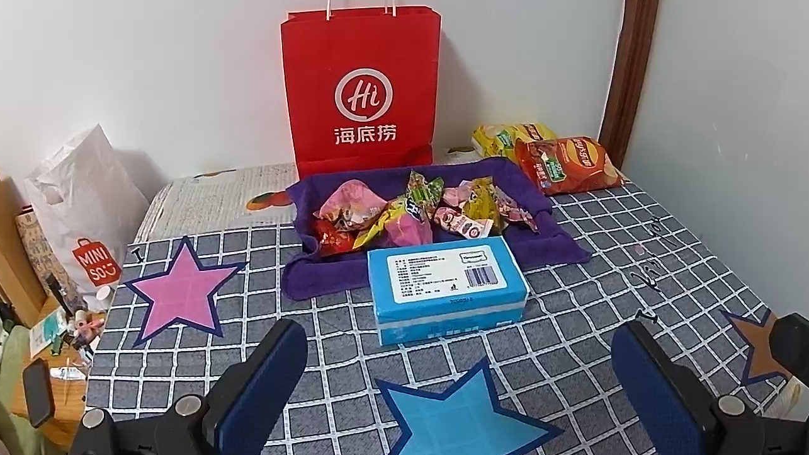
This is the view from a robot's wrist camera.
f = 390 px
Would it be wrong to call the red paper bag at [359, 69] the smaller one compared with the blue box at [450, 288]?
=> yes
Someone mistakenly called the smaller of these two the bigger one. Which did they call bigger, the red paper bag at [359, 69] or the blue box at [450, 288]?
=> the blue box
